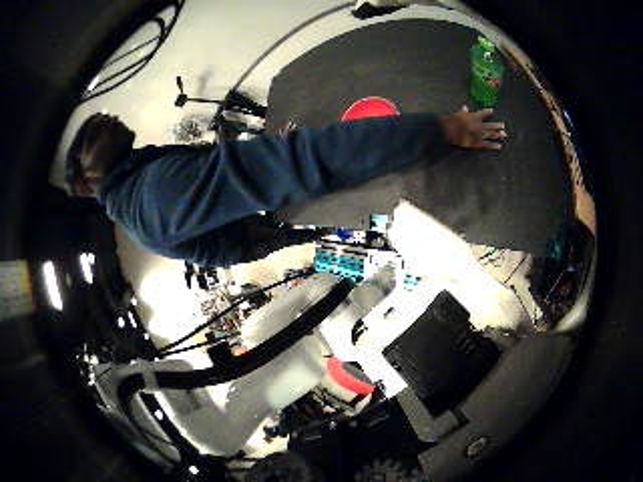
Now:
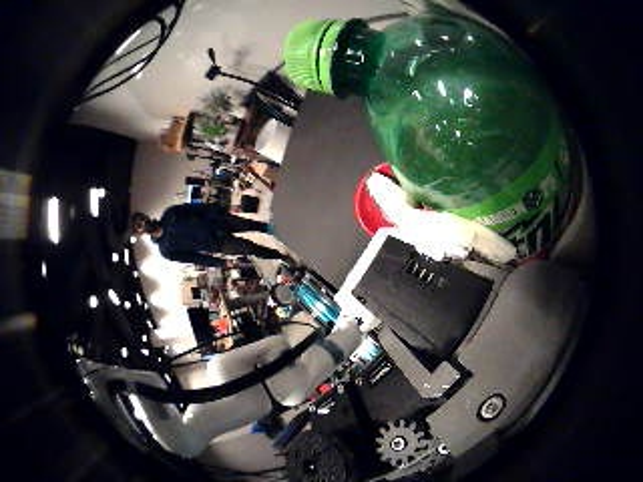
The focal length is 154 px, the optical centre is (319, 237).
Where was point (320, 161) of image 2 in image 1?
hidden
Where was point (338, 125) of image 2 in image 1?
[305, 106]
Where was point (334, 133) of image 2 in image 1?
[304, 112]
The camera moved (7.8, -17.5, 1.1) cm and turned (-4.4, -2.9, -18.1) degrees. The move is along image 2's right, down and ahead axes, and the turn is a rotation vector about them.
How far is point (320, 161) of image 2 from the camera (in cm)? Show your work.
Match in image 1: hidden, so can't triangulate
Depth ≈ 49.1 cm
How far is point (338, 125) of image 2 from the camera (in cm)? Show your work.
Match in image 1: (305, 106)
Lens distortion: too large to triangulate
Depth ≈ 44.0 cm
